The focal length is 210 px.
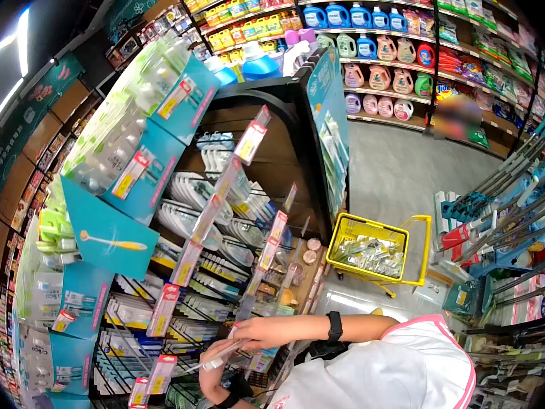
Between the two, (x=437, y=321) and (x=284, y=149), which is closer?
(x=437, y=321)

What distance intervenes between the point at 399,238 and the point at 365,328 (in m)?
0.918

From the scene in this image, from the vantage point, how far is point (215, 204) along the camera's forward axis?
396 mm

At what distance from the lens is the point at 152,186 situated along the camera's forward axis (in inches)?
16.09

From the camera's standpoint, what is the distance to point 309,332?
326 mm

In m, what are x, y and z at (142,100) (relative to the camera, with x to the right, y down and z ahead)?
(-0.273, -0.225, 0.343)

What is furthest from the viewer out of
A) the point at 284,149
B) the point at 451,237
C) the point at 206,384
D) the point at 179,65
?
the point at 451,237

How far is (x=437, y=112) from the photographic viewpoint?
1.692 meters

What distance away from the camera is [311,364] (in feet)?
1.055

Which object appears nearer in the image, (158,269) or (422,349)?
(422,349)

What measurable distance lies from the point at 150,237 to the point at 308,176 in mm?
515

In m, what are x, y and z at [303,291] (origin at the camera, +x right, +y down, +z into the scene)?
(0.177, 0.498, 1.129)

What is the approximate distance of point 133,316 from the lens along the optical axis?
1.367 ft

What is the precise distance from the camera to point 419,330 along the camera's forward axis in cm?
23.2

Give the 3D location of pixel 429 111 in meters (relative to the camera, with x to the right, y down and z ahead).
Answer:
(1.818, -1.121, 1.773)

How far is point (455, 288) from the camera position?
109.8 cm

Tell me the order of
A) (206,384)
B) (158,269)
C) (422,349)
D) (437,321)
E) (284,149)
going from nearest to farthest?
(422,349), (437,321), (206,384), (158,269), (284,149)

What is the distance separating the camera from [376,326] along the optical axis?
1.055 ft

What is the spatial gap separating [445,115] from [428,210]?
1219 millimetres

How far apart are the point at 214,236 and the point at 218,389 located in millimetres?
431

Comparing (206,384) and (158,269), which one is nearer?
(206,384)

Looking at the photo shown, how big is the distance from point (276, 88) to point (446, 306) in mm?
1834

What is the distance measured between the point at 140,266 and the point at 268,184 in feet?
2.582
